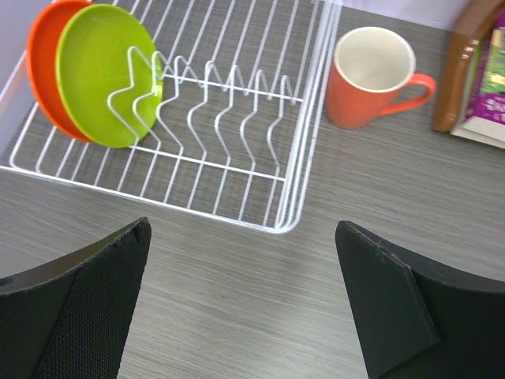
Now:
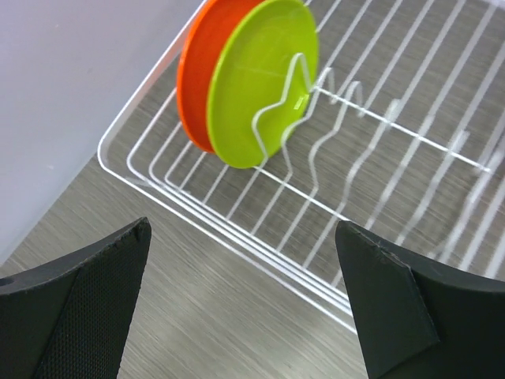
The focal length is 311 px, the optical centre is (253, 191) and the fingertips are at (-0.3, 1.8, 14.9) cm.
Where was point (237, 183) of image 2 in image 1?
[121, 166]
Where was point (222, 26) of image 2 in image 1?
[55, 30]
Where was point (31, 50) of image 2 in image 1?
out of view
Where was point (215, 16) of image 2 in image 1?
[47, 26]
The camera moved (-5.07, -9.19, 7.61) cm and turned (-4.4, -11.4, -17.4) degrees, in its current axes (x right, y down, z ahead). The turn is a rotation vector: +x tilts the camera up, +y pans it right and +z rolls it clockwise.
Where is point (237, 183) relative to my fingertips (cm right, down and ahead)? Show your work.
Match in image 1: (121, 166)
Lens distortion: small
Corrected for the turn = (121, 166) rotated by (4.4, 11.4, 17.4) degrees = (203, 116)
Disparity in y = 116 - 183 = -67 px
Pixels from centre = 116 - 191 = -75 px
Depth = (focal length * move down - pixels from centre * move ahead) / disparity = (311 * (-9.19) - (-75) * 7.61) / (-67) = (-2858.09 - (-570.75)) / (-67) = -2287.34 / (-67) = 34.1 cm
Right of the camera = (x - centre x) * depth / focal length = (237 - 253) * 34.1 / 311 = -1.8 cm
Down from the camera = (y - centre y) * depth / focal length = (183 - 191) * 34.1 / 311 = -0.9 cm
From the fingertips = (right, down, depth) - fingertips = (-1.8, -0.9, 34.1) - (-0.3, 1.8, 14.9) = (-1.5, -2.7, 19.2) cm
Between the fingers? no
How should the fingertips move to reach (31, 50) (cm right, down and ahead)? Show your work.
Match in image 1: out of view, so can't triangulate
Depth by eye ≈ 27.0 cm
Right of the camera ≈ -19.5 cm
Down from the camera ≈ -12.4 cm
From the fingertips = (right, down, depth) - fingertips = (-19.5, -12.4, 27.0) - (-0.3, 1.8, 14.9) = (-19.2, -14.2, 12.1) cm
Between the fingers? no
